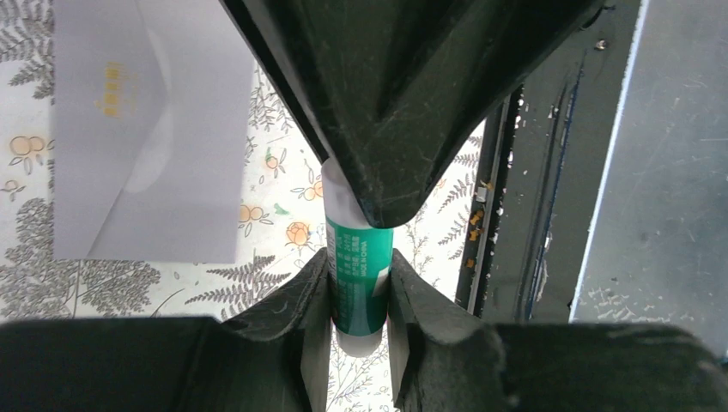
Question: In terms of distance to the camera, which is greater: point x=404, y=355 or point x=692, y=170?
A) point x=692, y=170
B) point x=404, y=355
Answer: A

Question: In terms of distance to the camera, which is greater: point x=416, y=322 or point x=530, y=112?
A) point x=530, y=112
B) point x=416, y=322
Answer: A

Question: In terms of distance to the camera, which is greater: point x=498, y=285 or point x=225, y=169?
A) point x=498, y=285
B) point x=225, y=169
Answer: A

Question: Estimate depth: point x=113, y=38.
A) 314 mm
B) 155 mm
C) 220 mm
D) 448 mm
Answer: C

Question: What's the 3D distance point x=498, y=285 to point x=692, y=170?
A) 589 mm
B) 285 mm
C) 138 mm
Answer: B

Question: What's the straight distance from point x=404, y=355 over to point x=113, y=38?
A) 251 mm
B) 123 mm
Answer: A

